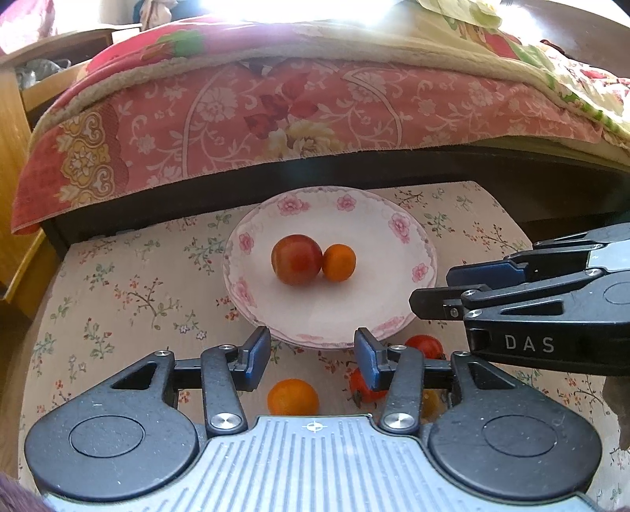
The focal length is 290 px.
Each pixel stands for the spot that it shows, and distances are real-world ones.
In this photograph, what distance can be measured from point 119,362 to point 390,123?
14.42 inches

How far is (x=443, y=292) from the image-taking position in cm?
14.6

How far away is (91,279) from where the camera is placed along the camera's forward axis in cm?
26.0

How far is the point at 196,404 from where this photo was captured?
18.6 centimetres

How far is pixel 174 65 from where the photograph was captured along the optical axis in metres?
0.22

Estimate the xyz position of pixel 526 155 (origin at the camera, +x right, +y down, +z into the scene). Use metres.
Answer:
(0.350, -0.182, 0.366)

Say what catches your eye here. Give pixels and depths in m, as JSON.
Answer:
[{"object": "orange fruit", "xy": [292, 397], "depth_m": 0.167}]

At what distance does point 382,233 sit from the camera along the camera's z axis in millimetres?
284

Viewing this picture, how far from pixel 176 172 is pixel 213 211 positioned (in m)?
0.07

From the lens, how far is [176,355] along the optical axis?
21.2 cm

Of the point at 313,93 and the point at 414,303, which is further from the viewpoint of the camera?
the point at 313,93

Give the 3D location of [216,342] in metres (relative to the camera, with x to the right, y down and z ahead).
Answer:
(-0.078, 0.061, 0.223)

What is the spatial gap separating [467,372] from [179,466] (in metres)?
0.08

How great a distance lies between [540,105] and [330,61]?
1.136 ft

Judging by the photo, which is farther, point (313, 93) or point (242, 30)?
point (313, 93)

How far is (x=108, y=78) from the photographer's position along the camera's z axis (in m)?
0.21

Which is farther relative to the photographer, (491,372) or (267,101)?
(267,101)

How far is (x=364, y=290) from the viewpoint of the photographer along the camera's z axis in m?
0.25
